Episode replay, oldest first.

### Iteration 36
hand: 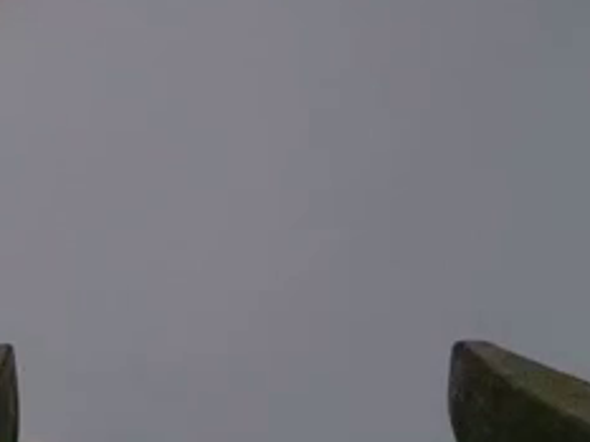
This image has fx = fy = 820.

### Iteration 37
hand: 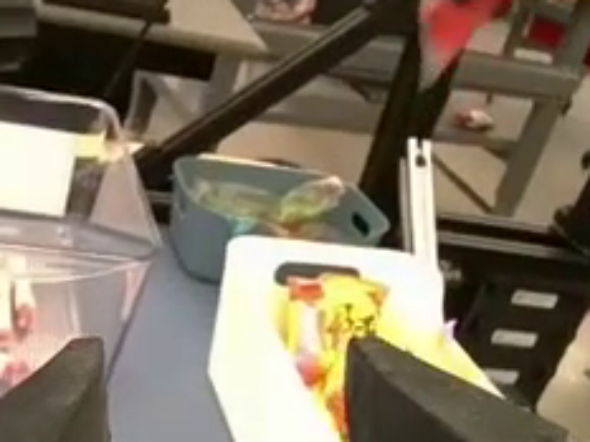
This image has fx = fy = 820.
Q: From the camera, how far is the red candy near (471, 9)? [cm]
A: 28
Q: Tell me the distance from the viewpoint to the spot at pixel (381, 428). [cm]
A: 9
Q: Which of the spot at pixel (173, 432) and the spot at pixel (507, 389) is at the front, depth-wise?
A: spot at pixel (173, 432)
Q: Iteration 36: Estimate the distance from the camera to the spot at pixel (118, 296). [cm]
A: 25
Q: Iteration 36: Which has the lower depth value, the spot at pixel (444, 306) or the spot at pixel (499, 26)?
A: spot at pixel (444, 306)
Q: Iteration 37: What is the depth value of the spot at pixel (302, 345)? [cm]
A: 48
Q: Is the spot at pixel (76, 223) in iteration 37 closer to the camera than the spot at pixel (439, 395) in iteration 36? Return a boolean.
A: false
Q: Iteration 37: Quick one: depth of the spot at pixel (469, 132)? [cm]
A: 317
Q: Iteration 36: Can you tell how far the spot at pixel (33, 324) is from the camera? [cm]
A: 24
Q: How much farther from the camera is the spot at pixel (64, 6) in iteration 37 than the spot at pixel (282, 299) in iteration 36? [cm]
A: 68
